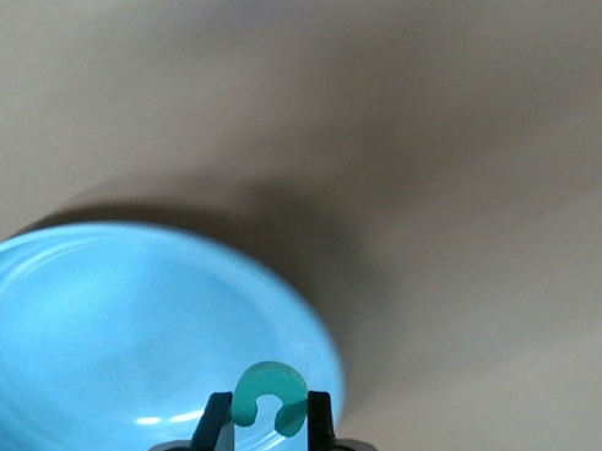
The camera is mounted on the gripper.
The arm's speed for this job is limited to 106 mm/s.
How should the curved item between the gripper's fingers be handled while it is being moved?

Keep a steady, gentle grip.

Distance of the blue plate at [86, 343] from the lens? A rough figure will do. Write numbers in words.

Twenty-four centimetres

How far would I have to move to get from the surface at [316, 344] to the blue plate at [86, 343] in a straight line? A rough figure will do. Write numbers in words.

Twelve centimetres

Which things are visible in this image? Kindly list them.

Blue plate, teal curved piece, black gripper fingers, plain surface

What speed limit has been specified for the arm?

The arm's speed is limited to 106 mm/s.

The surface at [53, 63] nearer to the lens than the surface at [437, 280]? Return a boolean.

True

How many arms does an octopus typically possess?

An octopus typically possesses eight arms.

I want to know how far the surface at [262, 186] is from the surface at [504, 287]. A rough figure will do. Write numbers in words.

Thirteen centimetres

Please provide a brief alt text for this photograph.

Gripper holding an arched piece near a round dish

